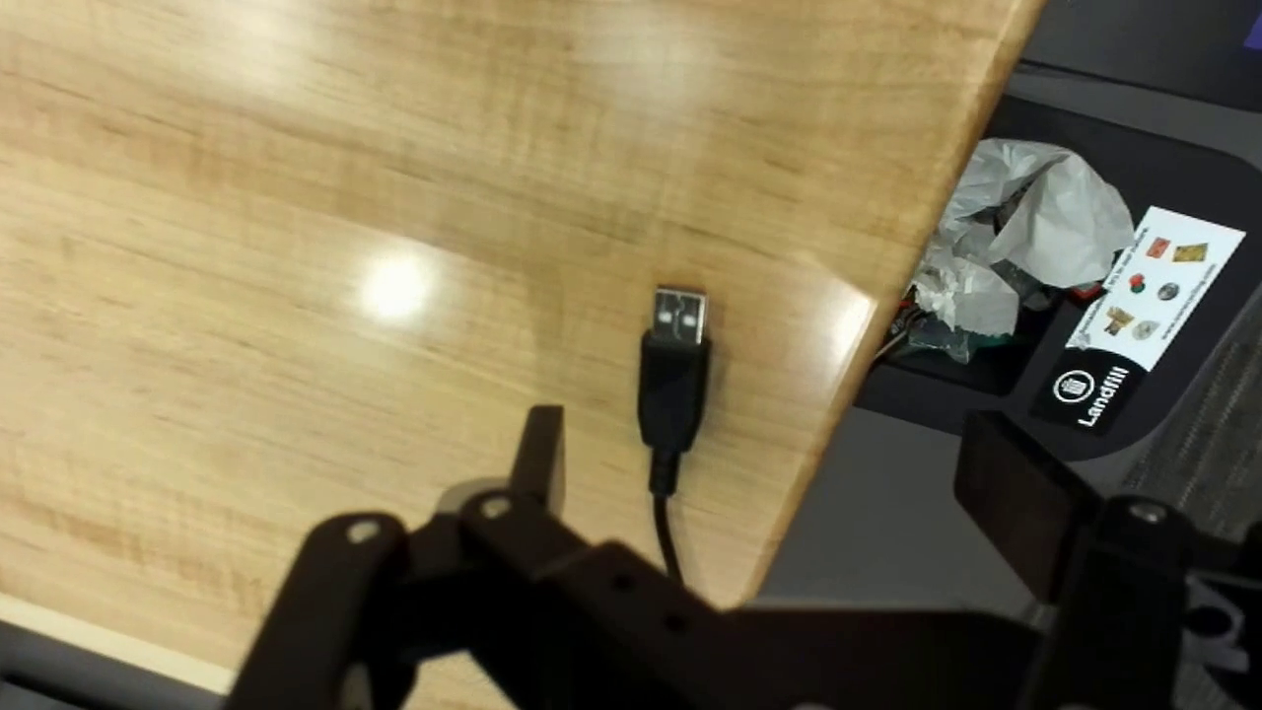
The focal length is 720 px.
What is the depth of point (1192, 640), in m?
0.112
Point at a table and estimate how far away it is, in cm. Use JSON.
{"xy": [198, 445], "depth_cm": 22.3}
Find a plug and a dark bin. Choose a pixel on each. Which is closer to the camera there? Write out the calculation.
Plug: at (679, 320), depth ≈ 17.2 cm
Dark bin: at (1173, 187), depth ≈ 56.8 cm
Compare the depths: 17.2 < 56.8
Closer: plug
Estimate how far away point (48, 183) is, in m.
0.191
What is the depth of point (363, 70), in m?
0.163
